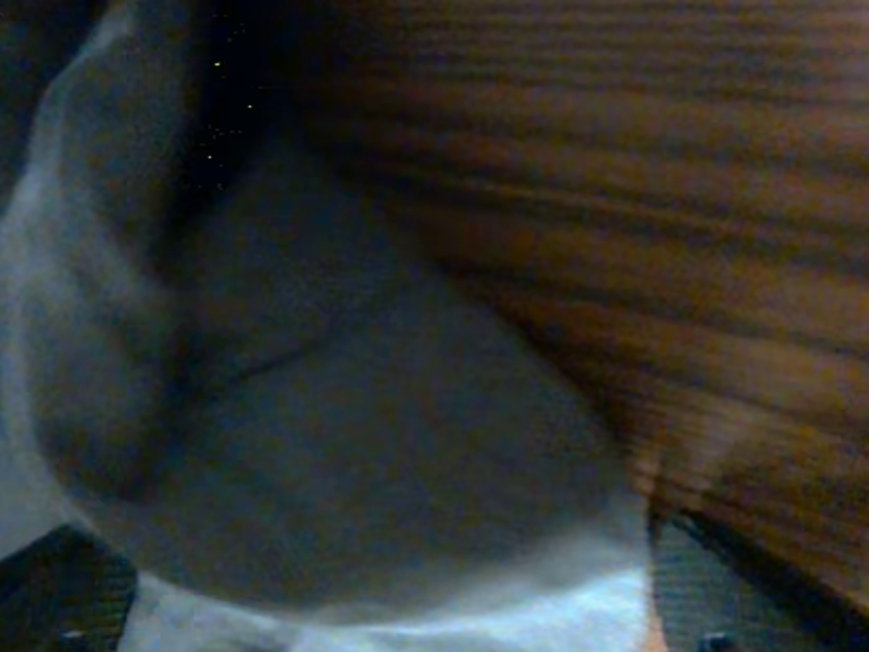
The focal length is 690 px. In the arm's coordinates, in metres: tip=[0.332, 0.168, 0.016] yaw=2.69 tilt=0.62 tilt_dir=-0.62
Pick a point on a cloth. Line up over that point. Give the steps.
Cloth: at (292, 406)
Where the gripper would land: (388, 549)
Gap right in the picture: about -0.018 m
Gap up in the picture: about 0.017 m
Picture right, in the arm's axes = (cos(yaw), sin(yaw)) = (cos(2.69), sin(2.69)) = (-0.900, 0.436)
Picture up, in the arm's axes = (-sin(yaw), cos(yaw)) = (-0.436, -0.900)
Move = gap right * picture right + gap up * picture up = -0.018 * (-0.900, 0.436) + 0.017 * (-0.436, -0.900) = (0.009, -0.023) m
New position = tip + move = (0.332, 0.168) + (0.009, -0.023) = (0.341, 0.145) m
Length of the move = sqrt(0.009^2 + (-0.023)^2) = 0.025 m
Lined up to begin with (within 0.02 m)? 0.025 >= 0.02, so no
